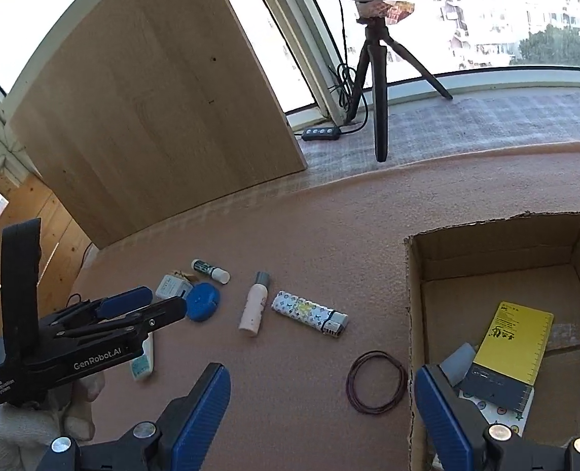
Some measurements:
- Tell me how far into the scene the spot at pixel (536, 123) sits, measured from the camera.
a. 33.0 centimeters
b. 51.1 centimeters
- a.
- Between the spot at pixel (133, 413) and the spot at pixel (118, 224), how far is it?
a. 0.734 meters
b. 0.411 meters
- b.
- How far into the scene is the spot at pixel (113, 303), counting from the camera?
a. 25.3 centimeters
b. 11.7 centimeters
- a.
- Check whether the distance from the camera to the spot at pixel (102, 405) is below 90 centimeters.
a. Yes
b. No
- a.
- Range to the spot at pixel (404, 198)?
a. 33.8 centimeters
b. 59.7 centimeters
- a.
